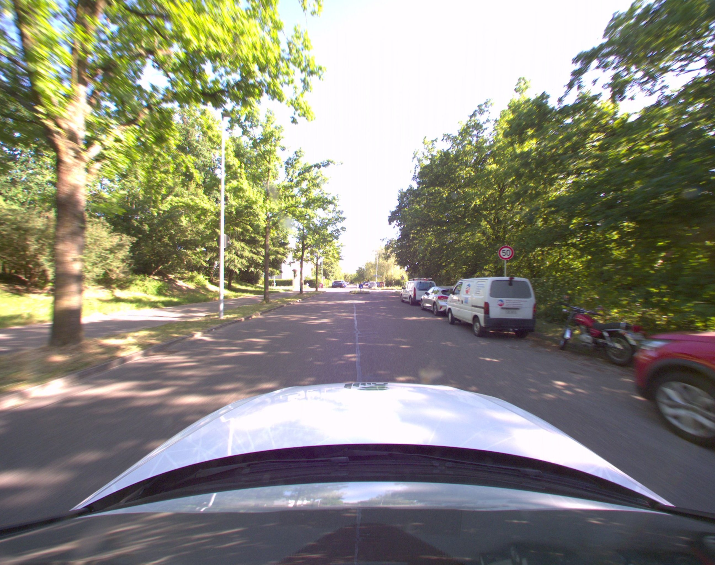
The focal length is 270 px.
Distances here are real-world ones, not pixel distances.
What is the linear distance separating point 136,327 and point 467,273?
17044 millimetres

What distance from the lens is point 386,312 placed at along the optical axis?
46.1ft

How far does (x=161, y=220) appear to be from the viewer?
739 inches

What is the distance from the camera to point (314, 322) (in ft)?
35.2

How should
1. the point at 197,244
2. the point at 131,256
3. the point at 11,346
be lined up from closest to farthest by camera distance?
1. the point at 11,346
2. the point at 131,256
3. the point at 197,244

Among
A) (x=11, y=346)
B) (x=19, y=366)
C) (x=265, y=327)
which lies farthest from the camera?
(x=265, y=327)

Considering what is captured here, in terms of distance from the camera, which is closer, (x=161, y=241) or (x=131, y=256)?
(x=131, y=256)

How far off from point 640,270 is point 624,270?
34 cm

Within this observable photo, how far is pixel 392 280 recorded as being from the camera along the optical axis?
70.0 m

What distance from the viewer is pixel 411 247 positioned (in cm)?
2405

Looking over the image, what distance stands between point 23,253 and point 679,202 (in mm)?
21488

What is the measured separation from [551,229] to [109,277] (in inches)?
896

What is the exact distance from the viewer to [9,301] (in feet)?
33.9

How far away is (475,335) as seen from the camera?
8.01m

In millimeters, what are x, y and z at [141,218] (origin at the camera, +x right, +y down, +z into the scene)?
(-14747, -4125, 17841)

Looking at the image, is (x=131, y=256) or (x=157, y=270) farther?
(x=157, y=270)

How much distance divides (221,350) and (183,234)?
54.0ft

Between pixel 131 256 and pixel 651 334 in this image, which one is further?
pixel 131 256

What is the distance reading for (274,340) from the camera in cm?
743

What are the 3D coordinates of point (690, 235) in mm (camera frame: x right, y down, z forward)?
(6736, -920, 5493)

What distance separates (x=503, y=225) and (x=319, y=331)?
12.1 meters

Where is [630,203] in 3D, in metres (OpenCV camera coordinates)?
(5.55, -1.58, 5.54)

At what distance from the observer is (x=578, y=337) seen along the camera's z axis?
6.05 m
